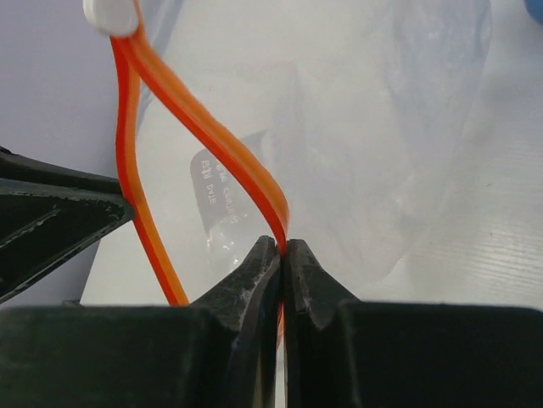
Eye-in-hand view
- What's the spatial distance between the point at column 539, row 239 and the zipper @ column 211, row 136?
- The zipper @ column 211, row 136 lies at a distance from the point at column 539, row 239 of about 30.2 cm.
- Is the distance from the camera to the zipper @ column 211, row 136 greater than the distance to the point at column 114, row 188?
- no
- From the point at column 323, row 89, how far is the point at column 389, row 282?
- The point at column 389, row 282 lies at a distance from the point at column 323, row 89 of about 25.7 cm.
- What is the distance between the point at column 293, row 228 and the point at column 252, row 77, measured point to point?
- Straight-line distance, the point at column 293, row 228 to the point at column 252, row 77: 25.6 cm.
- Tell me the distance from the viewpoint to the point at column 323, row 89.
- Seen from the camera, the point at column 323, row 89 lies at a depth of 47.1 cm.
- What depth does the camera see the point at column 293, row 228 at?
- The depth of the point at column 293, row 228 is 44.6 cm.
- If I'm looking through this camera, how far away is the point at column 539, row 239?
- From where the picture was taken, the point at column 539, row 239 is about 29.4 cm away.
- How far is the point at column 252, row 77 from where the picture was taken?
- In this image, the depth of the point at column 252, row 77 is roughly 56.0 cm.
